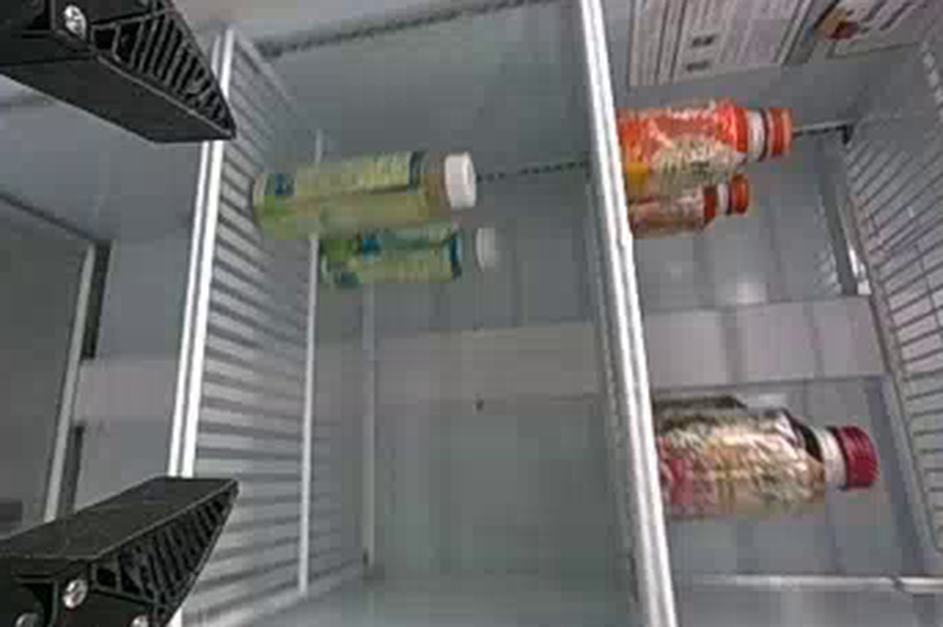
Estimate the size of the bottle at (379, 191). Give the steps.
True size ≈ 17.8 cm
Edges: (253, 206), (474, 180)
Apparent size = √((474 − 253)² + (206 − 180)²) = 223 px
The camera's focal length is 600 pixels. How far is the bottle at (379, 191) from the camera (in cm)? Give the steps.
Depth = focal length × true size / apparent size = 600 × 17.8 / 223 = 47.9 cm
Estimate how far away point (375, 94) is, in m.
0.58
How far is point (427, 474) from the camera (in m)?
0.70
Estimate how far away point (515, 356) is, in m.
0.70
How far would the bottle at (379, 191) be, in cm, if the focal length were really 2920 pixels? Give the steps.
Depth = focal length × true size / apparent size = 2920 × 17.8 / 223 = 233.1 cm
